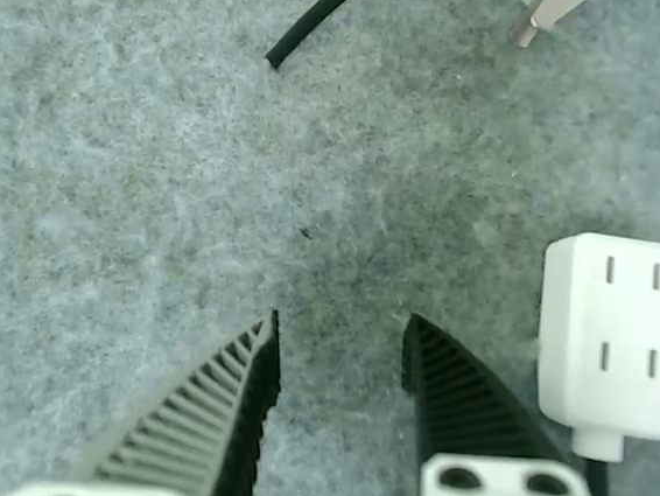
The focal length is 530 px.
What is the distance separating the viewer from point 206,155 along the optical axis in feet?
0.441

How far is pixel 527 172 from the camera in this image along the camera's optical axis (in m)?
0.138

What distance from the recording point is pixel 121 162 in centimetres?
13.3

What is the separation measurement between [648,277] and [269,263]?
0.288 ft

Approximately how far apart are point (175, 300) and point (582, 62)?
0.122 m

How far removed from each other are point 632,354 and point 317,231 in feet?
0.251

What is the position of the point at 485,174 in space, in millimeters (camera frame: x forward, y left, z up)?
(138, -40, 19)

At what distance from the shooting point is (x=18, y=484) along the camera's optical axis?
12.7 centimetres

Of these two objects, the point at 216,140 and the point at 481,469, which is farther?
the point at 216,140

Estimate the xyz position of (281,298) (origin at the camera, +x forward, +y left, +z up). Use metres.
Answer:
(0.133, 0.012, -0.013)

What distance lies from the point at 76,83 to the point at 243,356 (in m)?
0.085

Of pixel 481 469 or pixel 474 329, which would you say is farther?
pixel 474 329

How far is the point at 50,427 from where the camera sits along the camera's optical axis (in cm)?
12.9

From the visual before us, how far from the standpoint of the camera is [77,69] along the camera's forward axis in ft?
0.440

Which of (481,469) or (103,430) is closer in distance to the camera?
(481,469)

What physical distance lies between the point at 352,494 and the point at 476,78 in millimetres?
109

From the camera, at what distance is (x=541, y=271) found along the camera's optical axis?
13.7cm

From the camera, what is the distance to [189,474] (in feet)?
0.252

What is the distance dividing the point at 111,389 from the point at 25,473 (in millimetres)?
28

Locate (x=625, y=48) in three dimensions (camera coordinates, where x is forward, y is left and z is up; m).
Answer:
(0.141, -0.078, 0.053)

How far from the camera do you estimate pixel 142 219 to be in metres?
0.133
